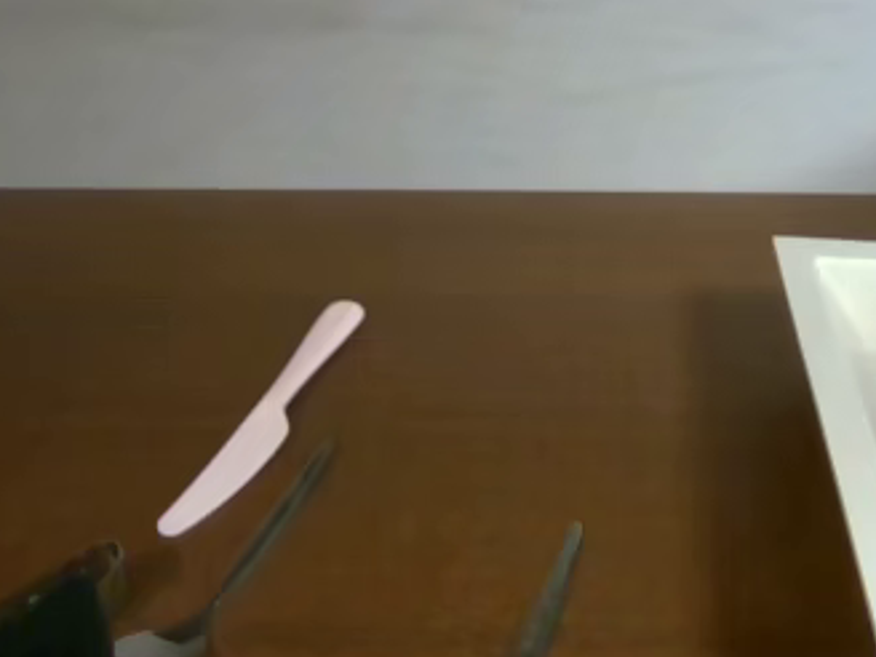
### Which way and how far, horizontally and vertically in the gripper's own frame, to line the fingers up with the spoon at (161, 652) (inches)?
Go 4.6 in left and 6.0 in down.

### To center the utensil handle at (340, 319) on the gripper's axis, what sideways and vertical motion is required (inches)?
Go 3.8 in left and 5.3 in down.

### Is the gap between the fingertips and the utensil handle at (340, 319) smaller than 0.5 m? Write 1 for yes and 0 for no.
1

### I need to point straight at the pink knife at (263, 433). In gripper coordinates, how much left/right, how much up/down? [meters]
It's 0.115 m left and 0.146 m down.

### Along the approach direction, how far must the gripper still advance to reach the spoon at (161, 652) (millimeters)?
Still 131 mm.

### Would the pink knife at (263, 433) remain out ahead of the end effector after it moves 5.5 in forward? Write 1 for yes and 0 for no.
1

